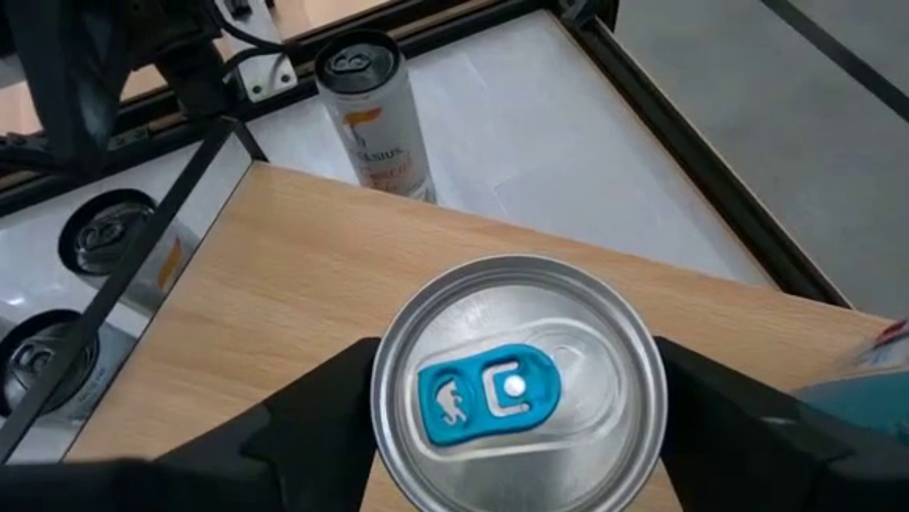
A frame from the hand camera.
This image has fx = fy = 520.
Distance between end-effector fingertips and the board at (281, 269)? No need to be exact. approx. 19 centimeters
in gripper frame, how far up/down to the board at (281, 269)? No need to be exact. down: 3 centimeters
